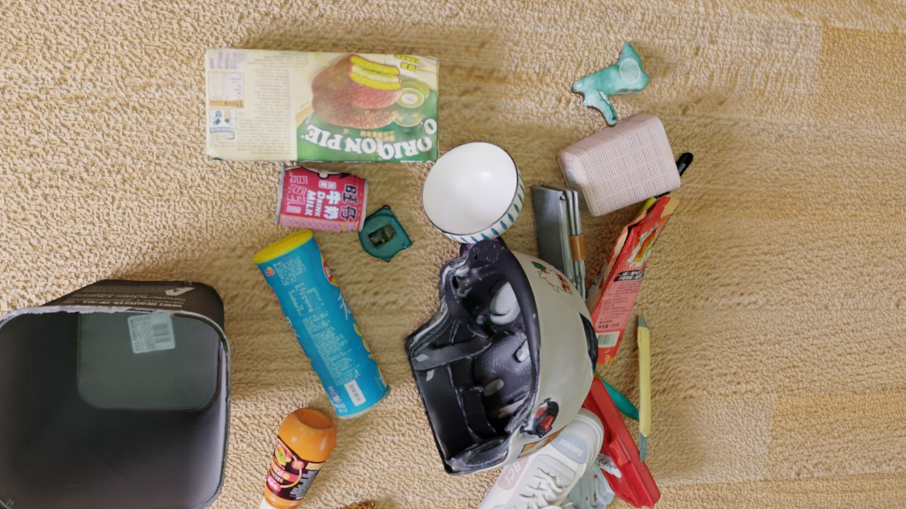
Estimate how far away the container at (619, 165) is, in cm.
92.7
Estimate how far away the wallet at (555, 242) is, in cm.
91.7
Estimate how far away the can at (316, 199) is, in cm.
86.1
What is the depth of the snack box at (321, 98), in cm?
83.4
